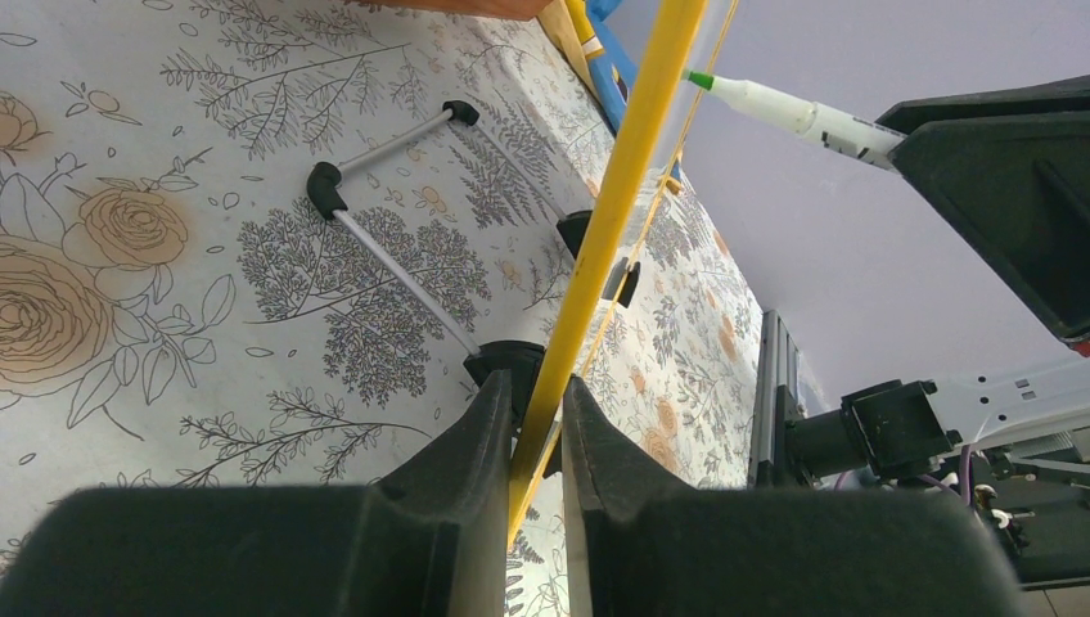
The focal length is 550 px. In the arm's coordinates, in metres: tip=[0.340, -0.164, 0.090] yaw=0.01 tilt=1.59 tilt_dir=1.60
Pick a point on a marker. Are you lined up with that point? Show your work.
Marker: at (846, 134)
Spot straight below the gripper: (352, 480)
Gap right in the image ≈ 0.027 m
Gap up in the image ≈ 0.055 m
Image right, in the arm's axes = (cos(yaw), sin(yaw)) = (cos(0.01), sin(0.01)) = (1.000, 0.010)
Image up, in the arm's axes = (-sin(yaw), cos(yaw)) = (-0.010, 1.000)
Move = gap right * image right + gap up * image up = 0.027 * (1.000, 0.010) + 0.055 * (-0.010, 1.000) = (0.026, 0.055) m
Goal = tip + move = (0.340, -0.164) + (0.026, 0.055) = (0.366, -0.109) m
Distance to move = sqrt(0.026^2 + 0.055^2) = 0.061 m
Lined up (within 0.02 m)? 0.061 >= 0.02, so no
